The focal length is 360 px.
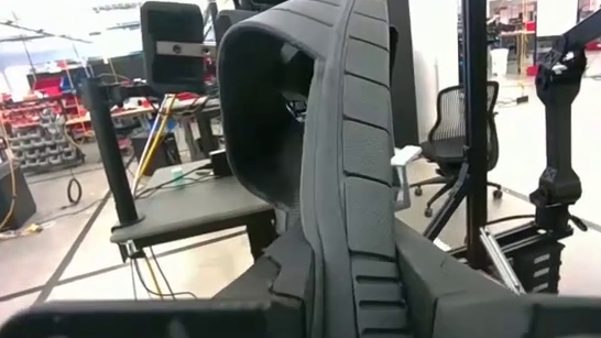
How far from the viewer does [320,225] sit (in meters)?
0.08

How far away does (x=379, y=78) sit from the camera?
10.1 centimetres

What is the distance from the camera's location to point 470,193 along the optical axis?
737mm

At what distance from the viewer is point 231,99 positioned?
6.04 inches

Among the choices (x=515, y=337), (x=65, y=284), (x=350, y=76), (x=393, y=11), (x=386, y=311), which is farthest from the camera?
(x=393, y=11)

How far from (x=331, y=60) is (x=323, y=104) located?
0.048 feet

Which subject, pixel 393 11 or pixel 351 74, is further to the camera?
pixel 393 11

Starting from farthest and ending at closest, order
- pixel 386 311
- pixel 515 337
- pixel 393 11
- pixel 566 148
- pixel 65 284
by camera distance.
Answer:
1. pixel 393 11
2. pixel 65 284
3. pixel 566 148
4. pixel 386 311
5. pixel 515 337

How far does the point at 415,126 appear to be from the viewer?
150.95 inches

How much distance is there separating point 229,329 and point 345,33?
0.09 meters

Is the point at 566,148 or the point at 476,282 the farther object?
the point at 566,148

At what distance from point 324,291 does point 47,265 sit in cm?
346.0

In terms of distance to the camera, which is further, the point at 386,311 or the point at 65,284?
the point at 65,284

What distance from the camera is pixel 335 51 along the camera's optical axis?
0.10 m

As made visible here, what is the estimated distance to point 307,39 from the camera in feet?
0.35

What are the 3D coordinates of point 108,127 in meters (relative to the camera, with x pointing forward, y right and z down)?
(0.919, -0.490, -0.107)

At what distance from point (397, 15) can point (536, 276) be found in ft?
10.65

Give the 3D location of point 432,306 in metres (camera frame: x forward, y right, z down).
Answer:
(0.066, 0.025, 0.026)

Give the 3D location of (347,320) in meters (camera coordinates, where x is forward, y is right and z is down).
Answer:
(0.076, 0.010, 0.032)

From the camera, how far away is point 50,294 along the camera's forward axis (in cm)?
245.1

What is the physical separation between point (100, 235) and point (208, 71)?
3.47 metres

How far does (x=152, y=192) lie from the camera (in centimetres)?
120.1

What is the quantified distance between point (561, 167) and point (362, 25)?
88.1 centimetres
